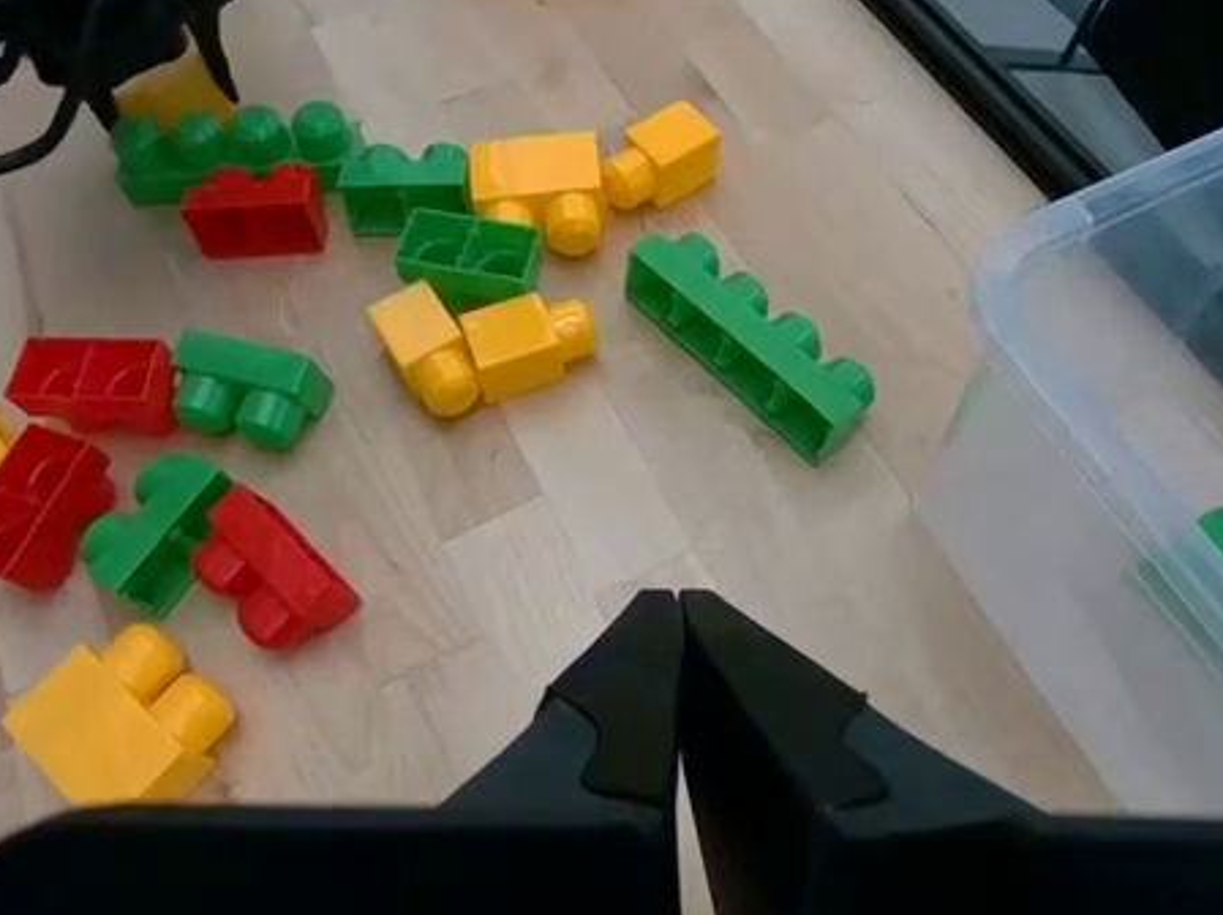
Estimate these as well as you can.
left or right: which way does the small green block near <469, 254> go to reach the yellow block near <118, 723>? left
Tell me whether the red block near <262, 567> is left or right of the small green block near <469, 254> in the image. left
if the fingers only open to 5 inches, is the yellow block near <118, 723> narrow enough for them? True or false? true
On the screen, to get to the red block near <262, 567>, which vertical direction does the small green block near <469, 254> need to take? down
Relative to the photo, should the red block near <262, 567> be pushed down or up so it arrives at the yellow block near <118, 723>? down
